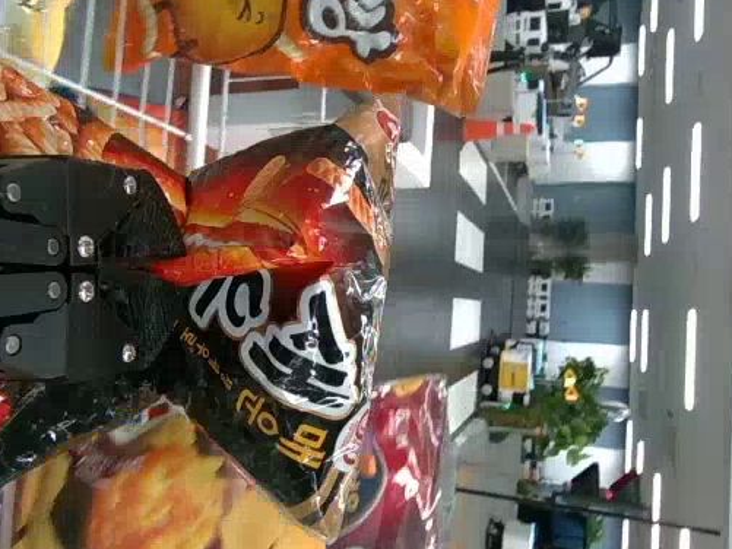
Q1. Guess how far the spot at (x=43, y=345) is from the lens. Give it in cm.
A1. ~12.6 centimeters

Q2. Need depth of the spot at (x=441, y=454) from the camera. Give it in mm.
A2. ~367 millimeters

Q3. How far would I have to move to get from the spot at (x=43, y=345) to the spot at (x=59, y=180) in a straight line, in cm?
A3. ~3.6 centimeters

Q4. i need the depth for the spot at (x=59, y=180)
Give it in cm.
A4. ~12.8 centimeters

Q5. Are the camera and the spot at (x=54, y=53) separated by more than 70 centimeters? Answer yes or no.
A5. no

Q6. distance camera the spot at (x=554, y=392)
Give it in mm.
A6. ~7183 millimeters

